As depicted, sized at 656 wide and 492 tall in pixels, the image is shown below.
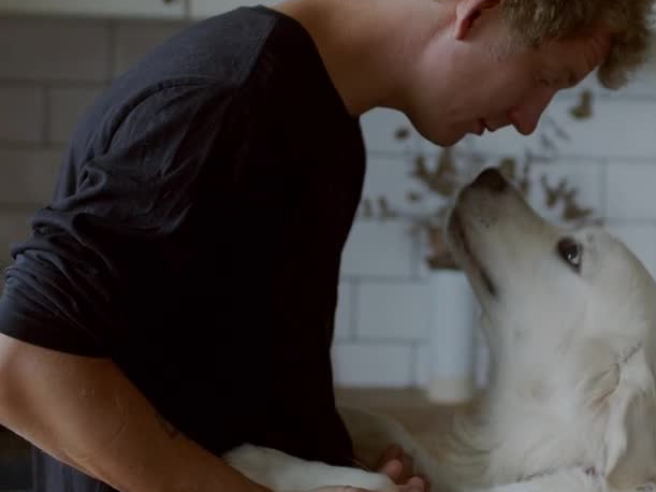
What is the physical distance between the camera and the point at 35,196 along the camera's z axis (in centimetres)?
265

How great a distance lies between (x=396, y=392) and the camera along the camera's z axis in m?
2.65

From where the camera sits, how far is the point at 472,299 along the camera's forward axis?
99.6 inches

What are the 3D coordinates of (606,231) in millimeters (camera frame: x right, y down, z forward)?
(284, -15, 1560)

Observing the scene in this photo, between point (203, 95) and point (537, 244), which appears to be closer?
point (203, 95)

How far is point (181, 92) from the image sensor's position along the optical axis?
1.15m

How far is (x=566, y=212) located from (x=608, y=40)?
1.21 m

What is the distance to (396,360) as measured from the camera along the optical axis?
270 cm

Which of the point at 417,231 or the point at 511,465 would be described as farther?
the point at 417,231

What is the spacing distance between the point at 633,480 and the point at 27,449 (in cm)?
114

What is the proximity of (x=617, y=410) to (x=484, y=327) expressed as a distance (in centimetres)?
27

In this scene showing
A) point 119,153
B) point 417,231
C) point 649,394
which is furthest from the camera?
point 417,231

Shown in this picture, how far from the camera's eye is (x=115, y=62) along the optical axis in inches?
104

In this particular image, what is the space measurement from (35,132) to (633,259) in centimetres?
139

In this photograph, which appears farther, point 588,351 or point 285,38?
point 588,351

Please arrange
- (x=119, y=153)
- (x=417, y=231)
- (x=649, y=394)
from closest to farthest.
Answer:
(x=119, y=153) < (x=649, y=394) < (x=417, y=231)

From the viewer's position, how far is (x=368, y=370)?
2701mm

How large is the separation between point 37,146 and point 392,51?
56.9 inches

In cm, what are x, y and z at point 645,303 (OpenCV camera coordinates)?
(31, 6, 149)

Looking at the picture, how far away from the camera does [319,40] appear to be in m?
1.28

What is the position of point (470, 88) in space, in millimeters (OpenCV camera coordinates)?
(124, -137, 1336)

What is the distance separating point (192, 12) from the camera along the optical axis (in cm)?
232

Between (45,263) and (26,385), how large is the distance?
3.4 inches
